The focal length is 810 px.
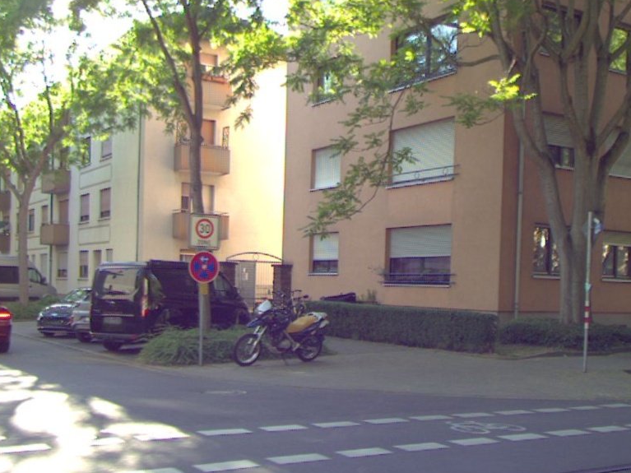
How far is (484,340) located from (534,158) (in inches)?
176

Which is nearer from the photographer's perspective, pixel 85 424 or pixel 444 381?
pixel 85 424

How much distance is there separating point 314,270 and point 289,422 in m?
19.8

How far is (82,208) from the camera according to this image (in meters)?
41.2

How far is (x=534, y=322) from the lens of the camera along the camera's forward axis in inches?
750

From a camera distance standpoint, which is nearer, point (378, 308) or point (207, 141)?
point (378, 308)

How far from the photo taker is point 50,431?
7.68 m

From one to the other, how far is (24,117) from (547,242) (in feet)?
68.5

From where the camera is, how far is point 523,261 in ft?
71.9

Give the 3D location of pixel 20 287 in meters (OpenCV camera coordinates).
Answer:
(-11.51, 1.91, 30.93)

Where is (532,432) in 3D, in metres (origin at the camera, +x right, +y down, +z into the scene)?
(2.27, 1.98, 8.52)

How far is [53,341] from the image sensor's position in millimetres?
20522

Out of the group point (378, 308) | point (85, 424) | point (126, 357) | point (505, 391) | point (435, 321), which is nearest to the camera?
point (85, 424)

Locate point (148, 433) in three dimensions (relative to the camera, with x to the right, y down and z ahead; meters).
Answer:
(-1.65, 1.85, 7.75)

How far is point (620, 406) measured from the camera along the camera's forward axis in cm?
1071

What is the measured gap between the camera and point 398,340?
785 inches

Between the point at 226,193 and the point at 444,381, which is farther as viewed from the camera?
the point at 226,193

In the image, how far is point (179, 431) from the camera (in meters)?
7.75

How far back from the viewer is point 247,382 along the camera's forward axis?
12.4 metres

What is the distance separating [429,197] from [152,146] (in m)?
15.5

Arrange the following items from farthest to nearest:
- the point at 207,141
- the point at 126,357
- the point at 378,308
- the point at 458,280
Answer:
the point at 207,141, the point at 458,280, the point at 378,308, the point at 126,357

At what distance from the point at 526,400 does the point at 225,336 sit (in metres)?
7.32

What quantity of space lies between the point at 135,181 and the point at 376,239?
13.7 m
